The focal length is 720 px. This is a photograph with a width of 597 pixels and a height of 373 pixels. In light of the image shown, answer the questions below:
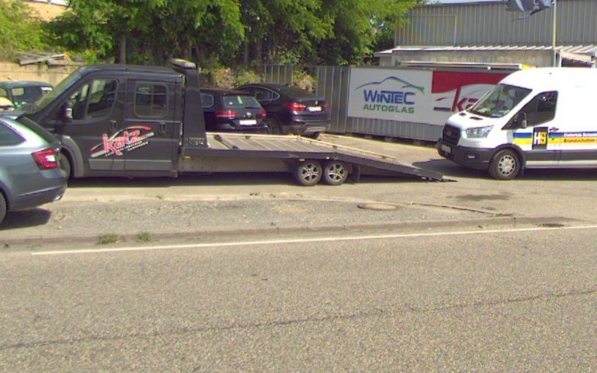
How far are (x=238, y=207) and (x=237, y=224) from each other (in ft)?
4.31

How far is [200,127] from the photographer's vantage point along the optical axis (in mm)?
13201

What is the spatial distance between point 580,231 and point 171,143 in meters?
7.11

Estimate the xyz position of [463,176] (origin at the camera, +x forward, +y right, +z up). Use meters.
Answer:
(15.31, 3.55, 0.22)

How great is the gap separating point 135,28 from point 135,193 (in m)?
11.3

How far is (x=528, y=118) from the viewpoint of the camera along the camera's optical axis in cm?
1616

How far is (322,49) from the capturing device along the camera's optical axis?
89.9 ft

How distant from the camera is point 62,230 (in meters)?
8.80

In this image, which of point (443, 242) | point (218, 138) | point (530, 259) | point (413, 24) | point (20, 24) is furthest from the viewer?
point (413, 24)

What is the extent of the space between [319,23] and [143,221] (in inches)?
719

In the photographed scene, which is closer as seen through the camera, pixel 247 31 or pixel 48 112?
pixel 48 112

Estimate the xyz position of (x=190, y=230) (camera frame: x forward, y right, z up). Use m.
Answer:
(9.34, -1.38, -0.53)

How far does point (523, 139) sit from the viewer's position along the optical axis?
618 inches

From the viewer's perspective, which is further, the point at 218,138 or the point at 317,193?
the point at 218,138

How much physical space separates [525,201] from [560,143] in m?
3.71

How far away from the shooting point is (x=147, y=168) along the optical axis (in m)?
13.1

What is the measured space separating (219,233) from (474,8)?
1989cm

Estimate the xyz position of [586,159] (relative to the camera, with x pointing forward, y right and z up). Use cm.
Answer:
(1629, 662, 60)

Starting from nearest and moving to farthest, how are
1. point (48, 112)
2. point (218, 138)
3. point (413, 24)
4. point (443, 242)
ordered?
point (443, 242), point (48, 112), point (218, 138), point (413, 24)

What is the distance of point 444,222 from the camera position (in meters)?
10.8

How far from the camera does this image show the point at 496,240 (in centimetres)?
933

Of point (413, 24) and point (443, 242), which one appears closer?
point (443, 242)

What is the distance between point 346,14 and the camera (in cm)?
2615
